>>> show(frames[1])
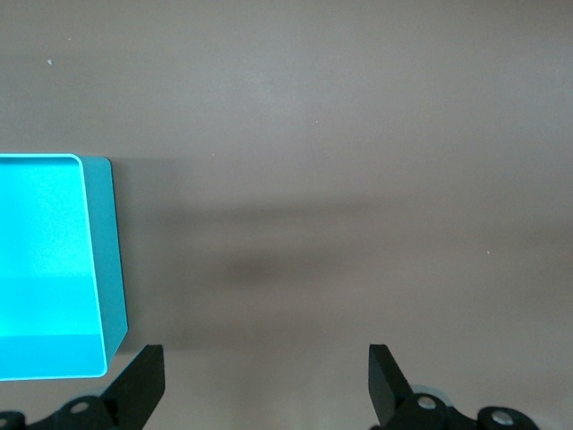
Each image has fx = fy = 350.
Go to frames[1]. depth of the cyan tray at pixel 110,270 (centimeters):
53
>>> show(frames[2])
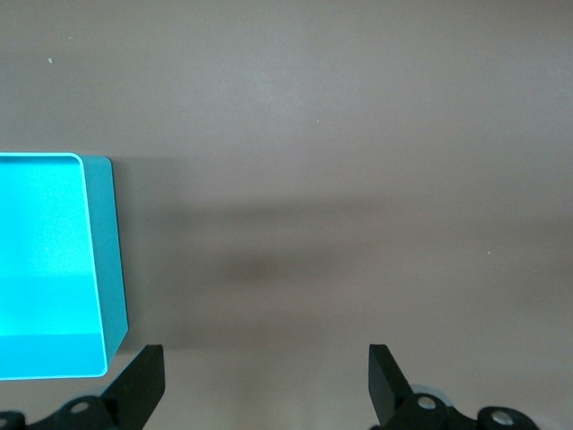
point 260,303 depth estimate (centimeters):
60
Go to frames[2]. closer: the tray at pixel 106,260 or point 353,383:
tray at pixel 106,260
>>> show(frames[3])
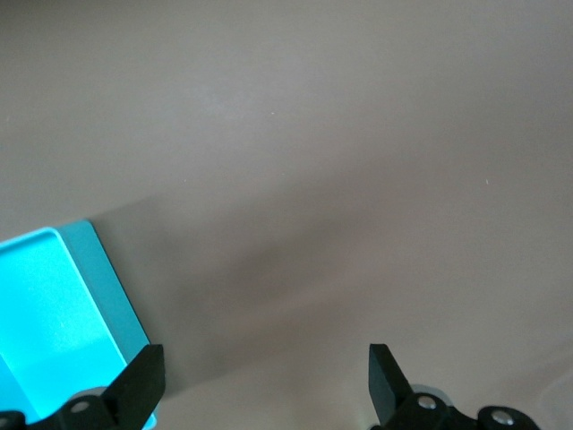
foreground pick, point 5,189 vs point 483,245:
point 5,189
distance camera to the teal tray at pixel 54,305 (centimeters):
55
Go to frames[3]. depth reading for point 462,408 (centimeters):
68
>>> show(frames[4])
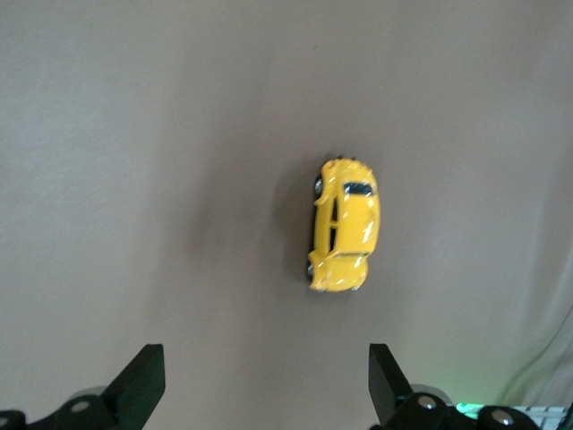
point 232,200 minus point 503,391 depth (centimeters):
-15
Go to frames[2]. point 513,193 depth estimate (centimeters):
58
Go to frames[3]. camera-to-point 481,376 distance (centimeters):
67
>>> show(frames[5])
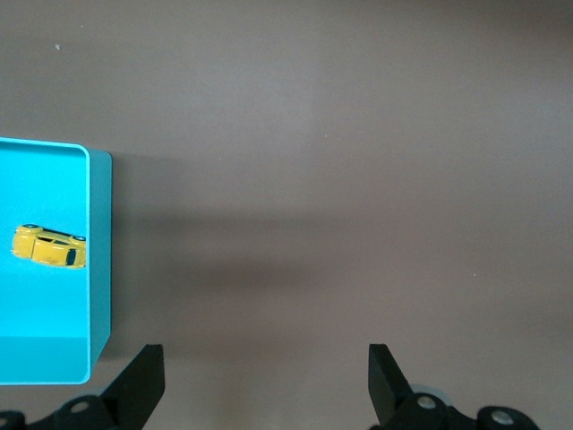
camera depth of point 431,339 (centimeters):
65
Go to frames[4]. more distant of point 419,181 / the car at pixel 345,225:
point 419,181
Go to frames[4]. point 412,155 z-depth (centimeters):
30
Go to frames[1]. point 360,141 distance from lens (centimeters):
54
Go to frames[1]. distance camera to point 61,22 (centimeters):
49
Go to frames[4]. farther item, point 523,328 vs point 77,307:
point 523,328
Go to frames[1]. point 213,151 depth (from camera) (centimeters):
54
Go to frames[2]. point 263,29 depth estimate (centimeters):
50
